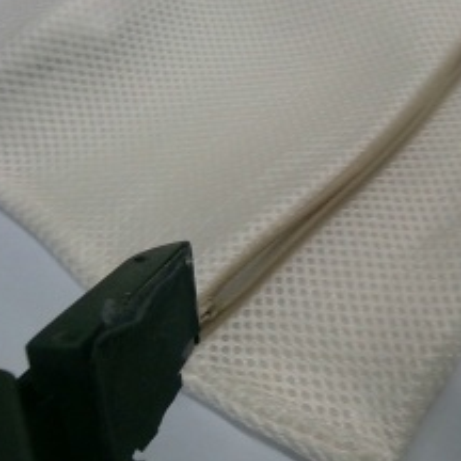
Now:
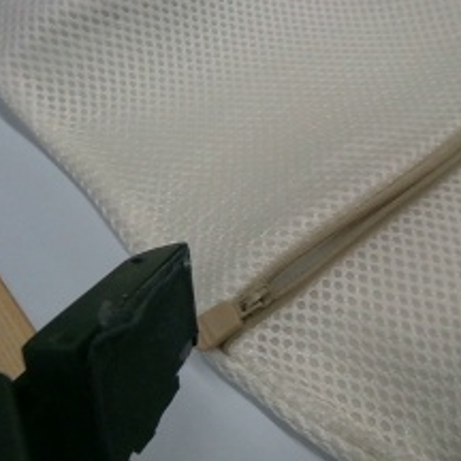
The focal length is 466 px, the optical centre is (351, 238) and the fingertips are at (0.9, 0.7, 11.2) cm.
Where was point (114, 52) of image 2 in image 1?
[51, 102]
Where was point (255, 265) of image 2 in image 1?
[201, 282]
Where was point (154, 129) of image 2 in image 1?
[98, 169]
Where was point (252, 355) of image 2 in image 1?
[205, 365]
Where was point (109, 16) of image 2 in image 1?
[43, 69]
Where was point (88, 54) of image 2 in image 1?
[27, 107]
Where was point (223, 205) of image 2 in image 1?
[167, 232]
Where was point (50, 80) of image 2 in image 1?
out of view
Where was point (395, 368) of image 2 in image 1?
[338, 358]
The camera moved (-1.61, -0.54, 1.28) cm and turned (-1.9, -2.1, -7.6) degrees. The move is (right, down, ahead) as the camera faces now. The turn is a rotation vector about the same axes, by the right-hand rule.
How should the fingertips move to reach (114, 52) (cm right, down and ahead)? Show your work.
Same point in image 1: (51, 102)
Lens distortion: small
Corrected for the turn = (51, 102) rotated by (1.9, 2.1, 7.6) degrees = (93, 51)
Disparity in x = 93 - 114 = -21 px
Pixels from centre = 93 - 351 = -258 px
Depth = (focal length * move right - pixels from centre * move ahead) / disparity = (466 * (-1.61) - (-258) * 1.28) / (-21) = (-750.26 - (-330.24)) / (-21) = -420.02 / (-21) = 20.0 cm
Right of the camera ≈ -10.3 cm
Down from the camera ≈ -8.1 cm
Offset = (right, down, depth) - fingertips = (-10.3, -8.1, 20.0) - (0.9, 0.7, 11.2) = (-11.2, -8.8, 8.8) cm
Is that point where the fingertips would close? no
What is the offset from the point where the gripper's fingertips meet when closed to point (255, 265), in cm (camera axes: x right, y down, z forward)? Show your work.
Same point in image 1: (201, 282)
Lens distortion: small
Corrected for the turn = (201, 282) rotated by (1.9, 2.1, 7.6) degrees = (216, 247)
Disparity in x = 216 - 255 = -39 px
Pixels from centre = 216 - 351 = -135 px
Depth = (focal length * move right - pixels from centre * move ahead) / disparity = (466 * (-1.61) - (-135) * 1.28) / (-39) = (-750.26 - (-172.8)) / (-39) = -577.46 / (-39) = 14.8 cm
Right of the camera = (x - centre x) * depth / focal length = (255 - 351) * 14.8 / 466 = -3.0 cm
Down from the camera = (y - centre y) * depth / focal length = (265 - 238) * 14.8 / 466 = 0.9 cm
Offset = (right, down, depth) - fingertips = (-3.0, 0.9, 14.8) - (0.9, 0.7, 11.2) = (-3.9, 0.2, 3.6) cm
Is that point where the fingertips would close? no
